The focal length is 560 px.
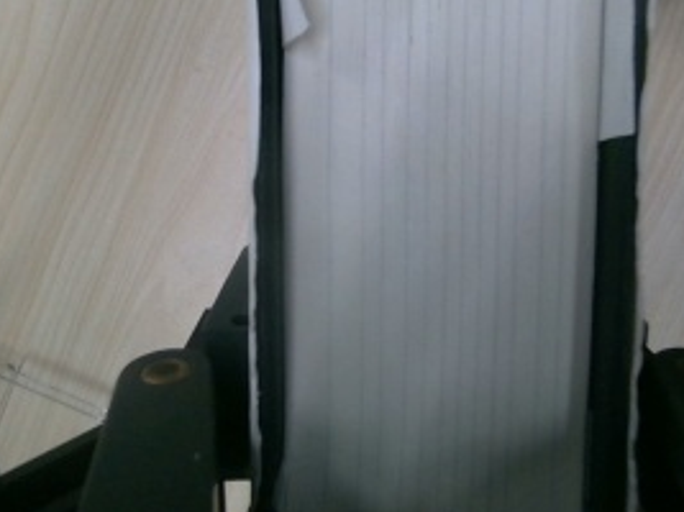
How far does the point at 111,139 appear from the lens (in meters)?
0.273

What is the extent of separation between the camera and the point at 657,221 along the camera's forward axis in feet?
0.845

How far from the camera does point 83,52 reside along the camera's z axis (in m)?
0.273

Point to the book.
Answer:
(447, 229)

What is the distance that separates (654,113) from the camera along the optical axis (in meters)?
0.256

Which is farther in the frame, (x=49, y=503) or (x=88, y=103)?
(x=88, y=103)

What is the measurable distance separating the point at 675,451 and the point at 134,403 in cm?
6.3

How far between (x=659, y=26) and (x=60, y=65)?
289 millimetres

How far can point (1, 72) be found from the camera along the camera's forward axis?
0.277 meters

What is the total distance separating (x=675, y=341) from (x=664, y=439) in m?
0.229

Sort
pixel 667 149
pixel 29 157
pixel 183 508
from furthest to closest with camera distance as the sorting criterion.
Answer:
pixel 29 157 → pixel 667 149 → pixel 183 508

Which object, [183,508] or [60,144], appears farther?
[60,144]

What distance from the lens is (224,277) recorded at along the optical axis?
272mm

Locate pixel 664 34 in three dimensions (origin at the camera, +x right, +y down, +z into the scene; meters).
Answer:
(0.150, -0.103, 0.252)

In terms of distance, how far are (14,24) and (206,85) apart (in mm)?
104

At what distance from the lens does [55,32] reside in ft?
0.898

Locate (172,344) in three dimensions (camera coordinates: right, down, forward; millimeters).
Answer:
(-83, 43, 275)

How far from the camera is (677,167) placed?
256 mm
